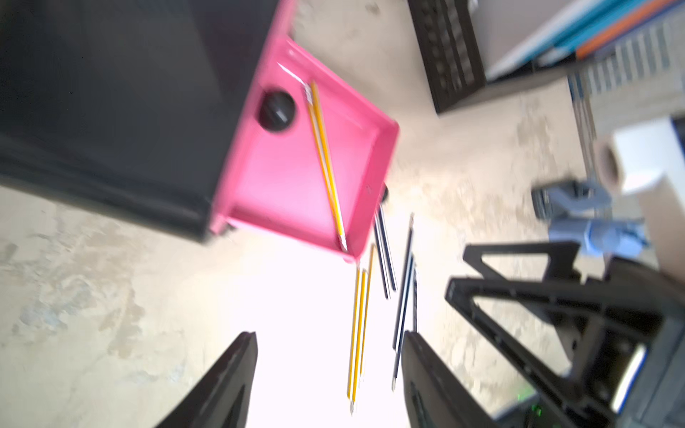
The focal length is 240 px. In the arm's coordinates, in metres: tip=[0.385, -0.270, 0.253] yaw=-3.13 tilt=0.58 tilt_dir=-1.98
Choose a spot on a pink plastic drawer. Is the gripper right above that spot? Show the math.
Pink plastic drawer: at (274, 198)
Spot straight below the gripper: (290, 259)
Offset right in the picture ≈ -0.021 m
Offset up in the picture ≈ 0.071 m
Picture right, in the arm's axes = (cos(yaw), sin(yaw)) = (cos(-3.13), sin(-3.13)) = (-1.000, -0.012)
Picture up, in the arm's axes = (-sin(yaw), cos(yaw)) = (0.012, -1.000)
Move = offset right · picture right + offset up · picture up = -0.021 · (-1.000, -0.012) + 0.071 · (0.012, -1.000) = (0.022, -0.071) m
New position = tip + move = (0.385, -0.270) + (0.022, -0.071) = (0.407, -0.341) m
Distance to move = √(0.022² + (-0.071)²) = 0.074 m
Lined up (within 0.02 m)? 0.074 ≥ 0.02, so no
